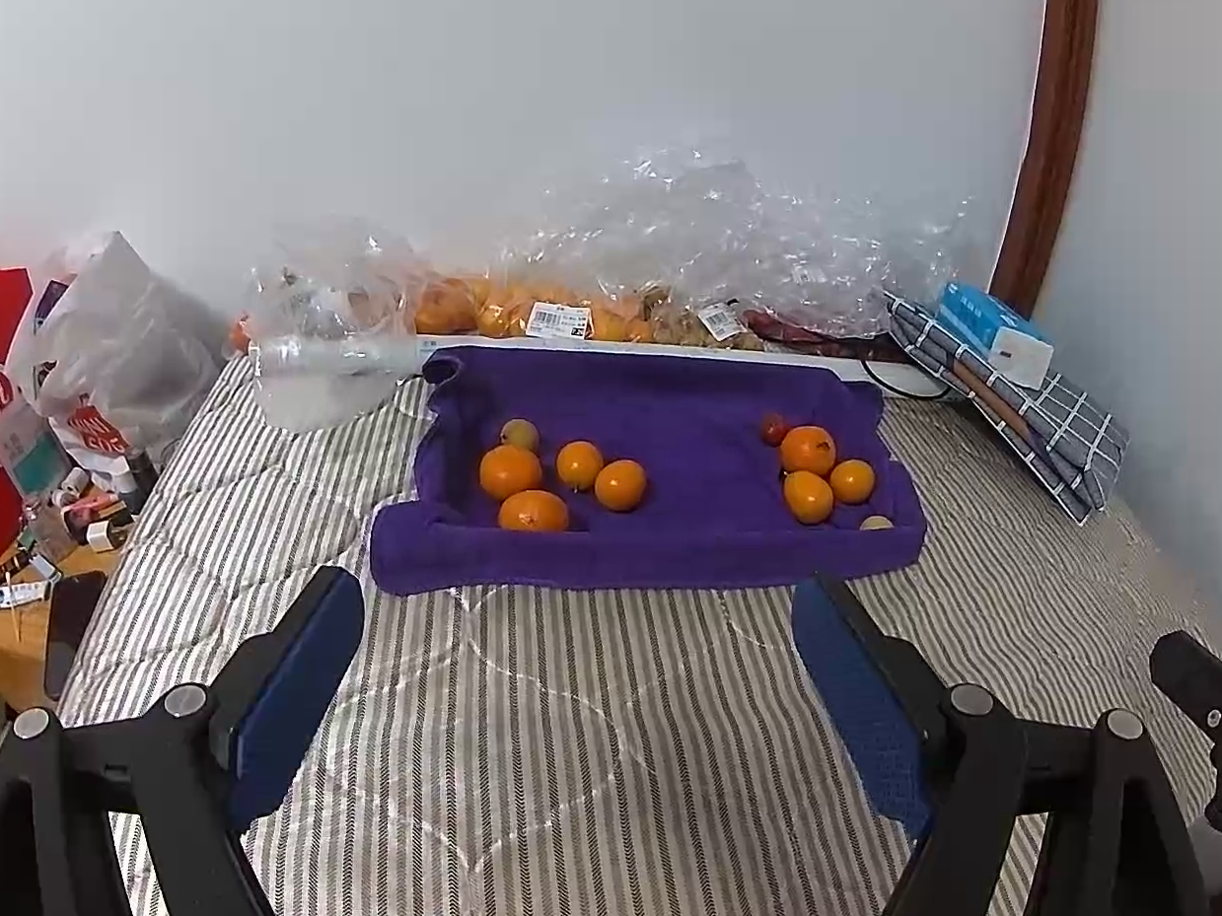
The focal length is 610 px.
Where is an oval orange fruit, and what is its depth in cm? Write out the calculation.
Position in the image: (508, 471)
Endpoints: (479, 481), (537, 459)
Apparent size = √((537 - 479)² + (481 - 459)²) = 62 px
Physical size ≈ 4.1 cm
Depth = focal length · physical size / apparent size = 610 · 4.1 / 62 = 40.3 cm
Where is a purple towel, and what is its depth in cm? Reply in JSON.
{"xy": [733, 537], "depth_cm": 34.2}
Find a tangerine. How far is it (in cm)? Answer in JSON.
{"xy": [804, 449], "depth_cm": 41.9}
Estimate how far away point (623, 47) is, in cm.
53.1
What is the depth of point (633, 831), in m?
0.23
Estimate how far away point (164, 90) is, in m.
0.47
